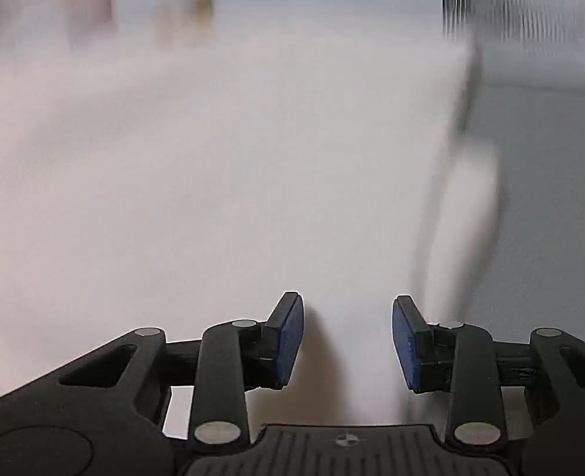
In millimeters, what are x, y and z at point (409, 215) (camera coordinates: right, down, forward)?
(54, -10, 199)

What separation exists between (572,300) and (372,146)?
0.127 m

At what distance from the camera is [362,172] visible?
215 millimetres

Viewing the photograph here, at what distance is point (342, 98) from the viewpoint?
0.239 meters

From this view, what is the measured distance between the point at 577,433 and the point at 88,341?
0.756ft

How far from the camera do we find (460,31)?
0.256 meters

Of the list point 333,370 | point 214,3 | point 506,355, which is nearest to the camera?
point 506,355

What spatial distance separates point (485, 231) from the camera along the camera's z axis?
19.9 cm

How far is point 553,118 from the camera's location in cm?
21.4

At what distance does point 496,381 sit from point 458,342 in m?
0.018

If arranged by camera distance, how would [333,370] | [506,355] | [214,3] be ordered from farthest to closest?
[214,3] > [333,370] > [506,355]

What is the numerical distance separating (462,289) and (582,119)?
12.8cm

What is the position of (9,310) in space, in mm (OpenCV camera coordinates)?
(-189, 51, 247)

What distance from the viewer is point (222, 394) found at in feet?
0.237

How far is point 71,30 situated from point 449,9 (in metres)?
0.378

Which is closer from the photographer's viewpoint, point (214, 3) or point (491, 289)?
point (491, 289)

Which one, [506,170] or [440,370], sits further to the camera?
[506,170]

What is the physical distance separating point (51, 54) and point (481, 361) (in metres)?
0.472

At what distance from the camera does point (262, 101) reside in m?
0.252

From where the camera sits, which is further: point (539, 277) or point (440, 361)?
point (539, 277)

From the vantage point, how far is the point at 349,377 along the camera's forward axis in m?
0.180

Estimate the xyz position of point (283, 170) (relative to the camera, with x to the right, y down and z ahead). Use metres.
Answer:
(-0.005, -0.035, 0.228)

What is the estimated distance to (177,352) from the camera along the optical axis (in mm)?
94
